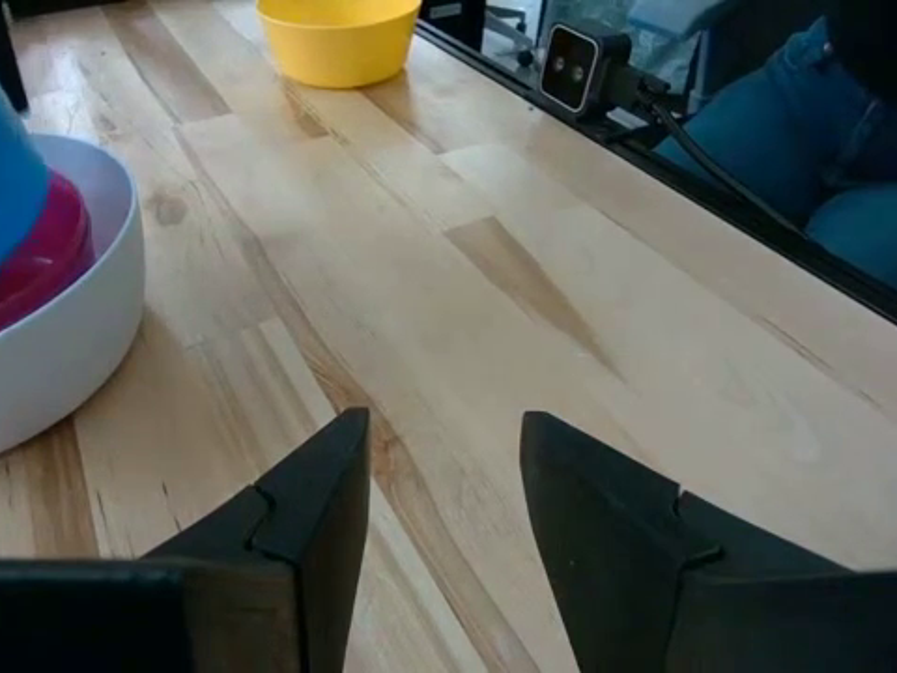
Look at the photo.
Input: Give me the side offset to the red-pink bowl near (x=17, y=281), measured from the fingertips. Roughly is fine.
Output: 14 cm left
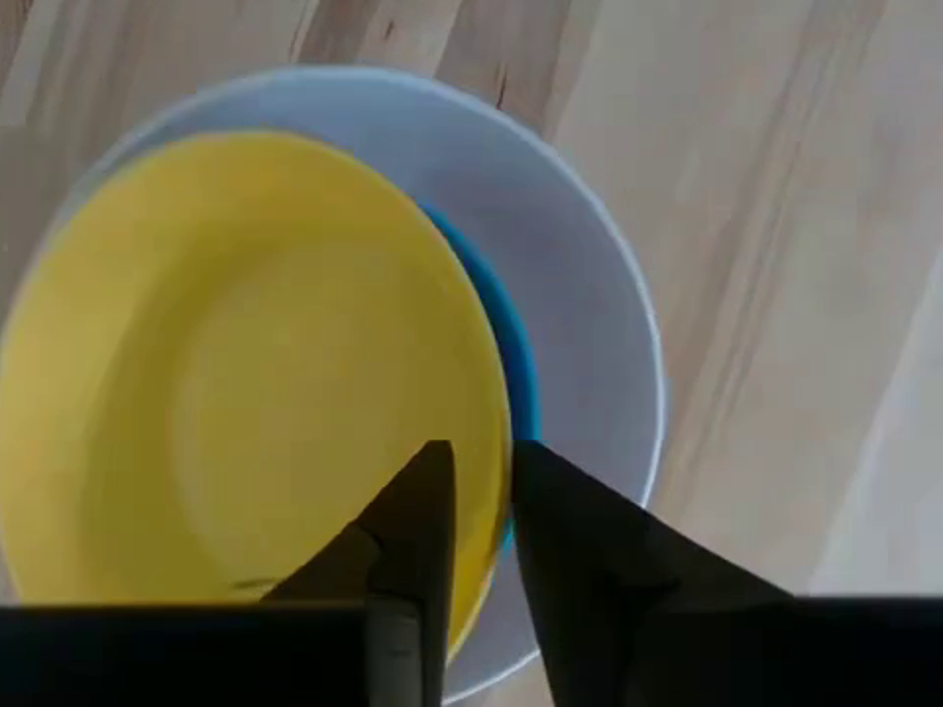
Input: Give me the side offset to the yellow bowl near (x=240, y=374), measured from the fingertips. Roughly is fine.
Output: 5 cm left
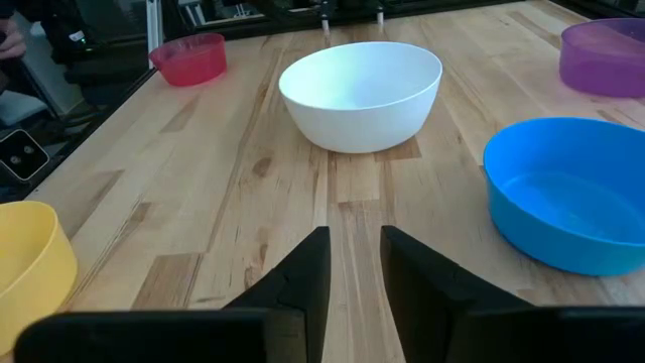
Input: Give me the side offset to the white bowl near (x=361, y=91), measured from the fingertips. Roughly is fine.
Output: 3 cm right
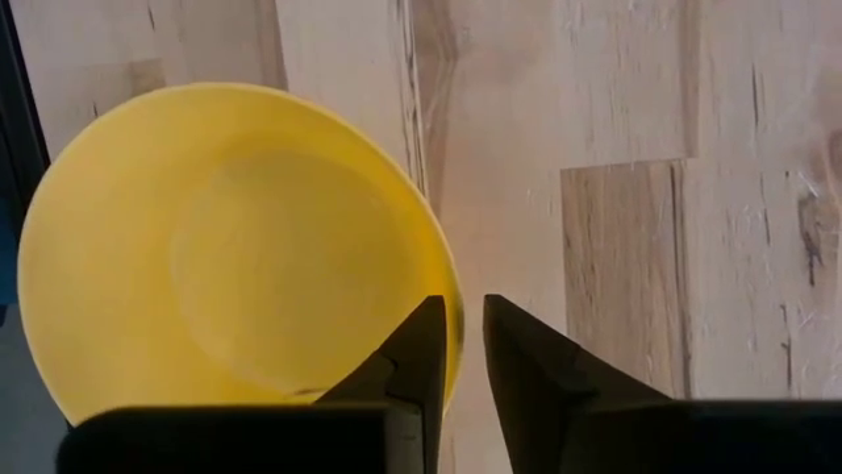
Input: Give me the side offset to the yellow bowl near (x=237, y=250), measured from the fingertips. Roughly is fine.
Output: 8 cm left
